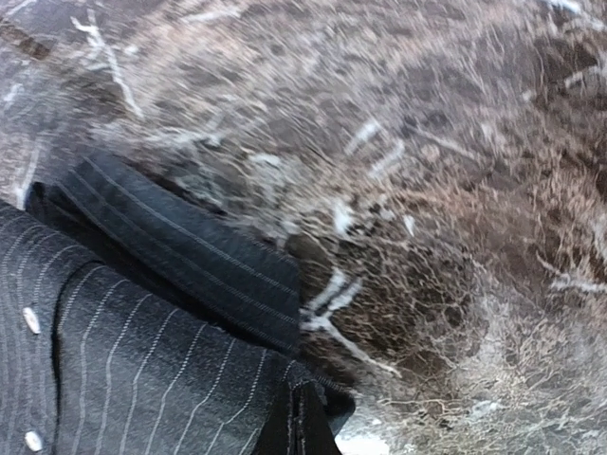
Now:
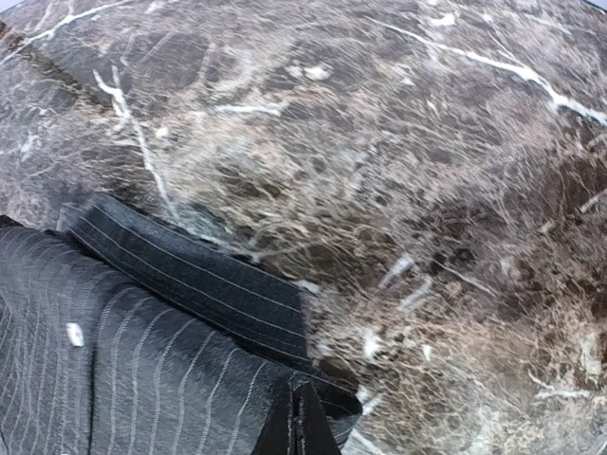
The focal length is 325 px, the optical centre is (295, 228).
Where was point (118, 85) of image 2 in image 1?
[93, 23]
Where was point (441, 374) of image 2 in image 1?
[430, 253]
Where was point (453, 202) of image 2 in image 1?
[419, 68]
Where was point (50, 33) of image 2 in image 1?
[33, 0]
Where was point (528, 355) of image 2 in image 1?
[533, 234]
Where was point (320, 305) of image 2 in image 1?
[281, 177]
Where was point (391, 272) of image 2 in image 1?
[357, 137]
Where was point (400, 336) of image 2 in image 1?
[375, 206]
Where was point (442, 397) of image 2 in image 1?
[435, 282]
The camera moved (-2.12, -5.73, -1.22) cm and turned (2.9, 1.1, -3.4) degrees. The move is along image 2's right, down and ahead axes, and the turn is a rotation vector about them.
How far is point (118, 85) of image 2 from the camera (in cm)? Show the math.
Same point in image 1: (93, 23)
Lens distortion: too large to triangulate
Estimated depth ≈ 21.4 cm
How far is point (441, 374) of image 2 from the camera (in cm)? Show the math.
Same point in image 1: (430, 253)
Lens distortion: too large to triangulate
Estimated depth ≈ 15.1 cm
